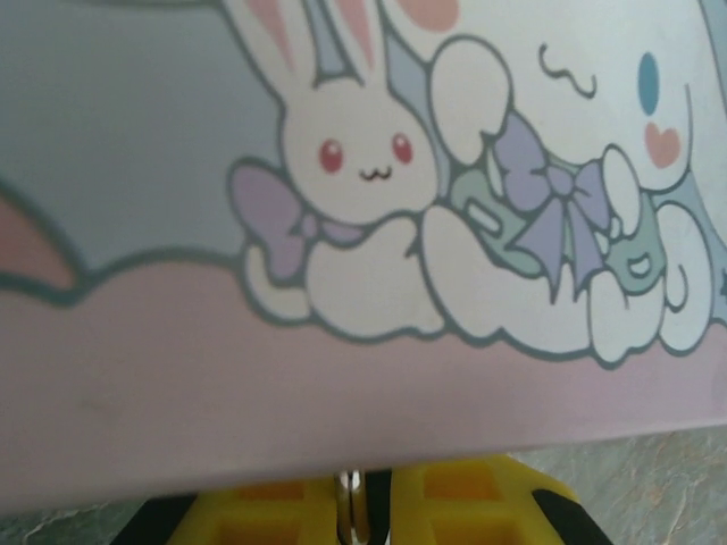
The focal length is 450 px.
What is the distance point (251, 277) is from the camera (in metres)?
0.05

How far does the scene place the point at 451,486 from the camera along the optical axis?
0.222 ft

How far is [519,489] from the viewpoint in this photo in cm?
6.4

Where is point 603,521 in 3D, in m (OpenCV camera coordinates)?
(0.102, 0.103, 0.183)

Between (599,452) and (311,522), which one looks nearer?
(311,522)

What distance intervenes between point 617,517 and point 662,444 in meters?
0.05

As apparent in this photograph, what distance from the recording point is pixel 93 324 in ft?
0.13

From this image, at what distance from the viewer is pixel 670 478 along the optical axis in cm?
21.6

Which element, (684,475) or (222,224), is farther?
(684,475)

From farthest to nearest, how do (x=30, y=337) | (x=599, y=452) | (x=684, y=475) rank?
1. (x=684, y=475)
2. (x=599, y=452)
3. (x=30, y=337)

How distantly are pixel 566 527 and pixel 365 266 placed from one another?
4.2 cm

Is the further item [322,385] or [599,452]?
[599,452]

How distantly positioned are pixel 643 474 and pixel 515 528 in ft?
0.62

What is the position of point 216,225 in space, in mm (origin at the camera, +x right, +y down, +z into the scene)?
(-14, -5, 45)

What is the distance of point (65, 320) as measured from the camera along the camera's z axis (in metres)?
0.04

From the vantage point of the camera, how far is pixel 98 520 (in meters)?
0.09

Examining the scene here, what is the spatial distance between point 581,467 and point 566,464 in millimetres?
10

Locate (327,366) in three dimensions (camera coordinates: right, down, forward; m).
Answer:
(-0.003, 0.010, 0.050)

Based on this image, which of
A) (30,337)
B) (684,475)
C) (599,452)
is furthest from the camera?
(684,475)

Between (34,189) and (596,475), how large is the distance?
0.692ft

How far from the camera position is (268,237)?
4.8cm

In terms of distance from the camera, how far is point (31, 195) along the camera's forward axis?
0.04 meters
